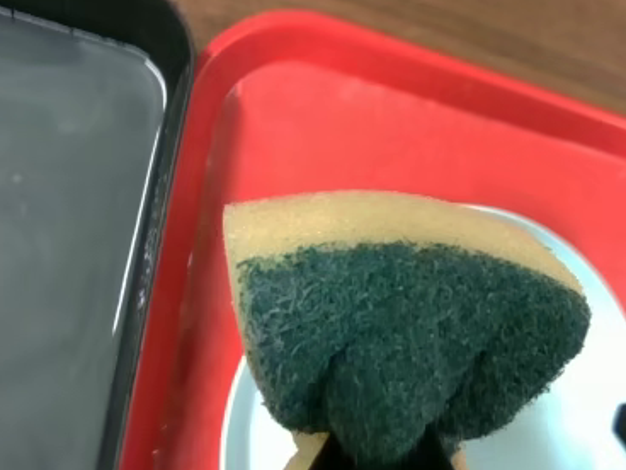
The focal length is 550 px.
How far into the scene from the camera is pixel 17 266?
200mm

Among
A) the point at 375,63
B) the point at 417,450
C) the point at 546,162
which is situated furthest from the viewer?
the point at 546,162

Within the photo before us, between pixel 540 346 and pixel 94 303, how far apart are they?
6.48 inches

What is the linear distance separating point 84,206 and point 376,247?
0.514 ft

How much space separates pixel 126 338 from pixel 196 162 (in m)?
0.067

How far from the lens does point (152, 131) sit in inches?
8.46

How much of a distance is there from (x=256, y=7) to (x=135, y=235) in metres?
0.104

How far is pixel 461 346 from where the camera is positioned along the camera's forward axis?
8.0 cm

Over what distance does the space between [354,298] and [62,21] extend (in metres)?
0.180

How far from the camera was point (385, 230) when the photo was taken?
8.2 cm

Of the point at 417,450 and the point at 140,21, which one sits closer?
the point at 417,450

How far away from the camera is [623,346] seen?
242mm

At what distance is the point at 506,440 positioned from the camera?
0.232 metres

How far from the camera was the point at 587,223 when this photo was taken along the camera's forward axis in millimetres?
258

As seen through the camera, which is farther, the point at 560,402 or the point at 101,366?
the point at 560,402

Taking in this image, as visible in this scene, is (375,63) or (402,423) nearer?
(402,423)

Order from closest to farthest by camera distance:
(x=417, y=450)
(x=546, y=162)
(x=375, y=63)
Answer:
(x=417, y=450) < (x=375, y=63) < (x=546, y=162)

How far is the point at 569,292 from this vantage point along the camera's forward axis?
0.082 meters

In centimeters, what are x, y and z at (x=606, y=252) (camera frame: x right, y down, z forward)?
(14.7, 0.9, 25.9)

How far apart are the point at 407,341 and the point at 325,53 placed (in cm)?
17.4

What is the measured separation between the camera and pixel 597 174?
26.3cm

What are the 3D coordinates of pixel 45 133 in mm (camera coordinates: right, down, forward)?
(-92, -35, 206)

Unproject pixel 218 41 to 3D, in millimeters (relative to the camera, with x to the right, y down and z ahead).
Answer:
(-33, -70, 210)
